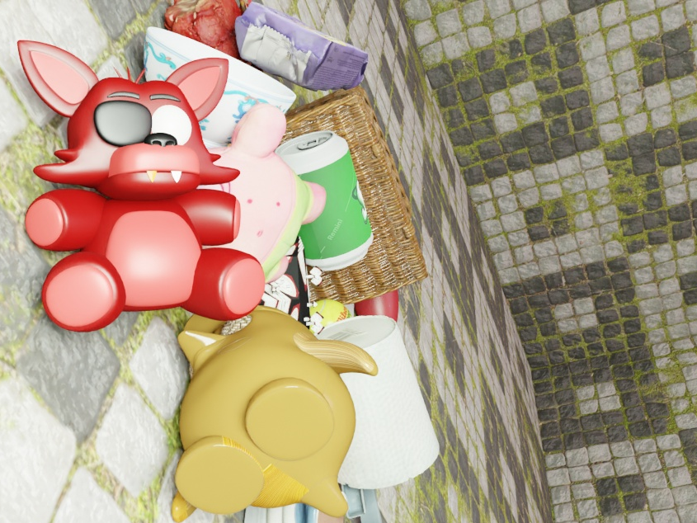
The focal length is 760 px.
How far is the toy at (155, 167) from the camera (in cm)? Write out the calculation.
Edges: (71, 53), (71, 331)
Physical size ≈ 19.6 cm
Size in the image = 331 - 53 = 278 px
Distance from the camera = focal length · physical size / size in the image = 760 · 19.6 / 278 = 53.6 cm
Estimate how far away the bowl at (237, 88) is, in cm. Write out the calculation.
Edges: (146, 31), (293, 103)
Physical size ≈ 15.0 cm
Size in the image = √((293 - 146)² + (103 - 31)²) = 164 px
Distance from the camera = focal length · physical size / size in the image = 760 · 15.0 / 164 = 69.5 cm
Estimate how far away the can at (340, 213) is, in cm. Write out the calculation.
Edges: (309, 133), (344, 268)
Physical size ≈ 15.6 cm
Size in the image = √((344 - 309)² + (268 - 133)²) = 139 px
Distance from the camera = focal length · physical size / size in the image = 760 · 15.6 / 139 = 85.3 cm
